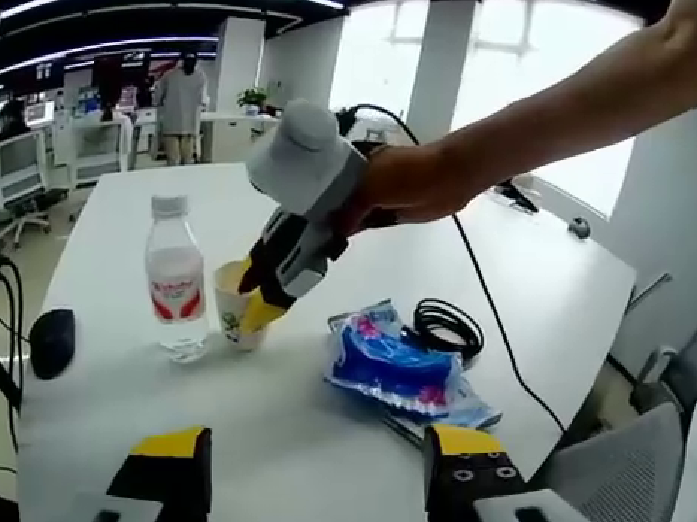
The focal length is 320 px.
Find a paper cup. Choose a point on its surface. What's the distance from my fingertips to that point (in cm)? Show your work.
Where the fingertips would meet: pixel (312, 412), depth ≈ 12.4 cm
Paper cup: pixel (230, 303), depth ≈ 29.6 cm
Ahead = object depth − fingertip depth = 29.6 − 12.4 = 17.2 cm
Right of the fingertips ≈ -8.3 cm
Down from the fingertips ≈ -3.8 cm
Distance = √(ahead² + right² + down²) = √(17.2² + (-8.3)² + (-3.8)²) = 19.5 cm
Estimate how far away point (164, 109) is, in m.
2.202
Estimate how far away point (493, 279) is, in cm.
59.5
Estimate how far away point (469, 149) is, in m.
0.187
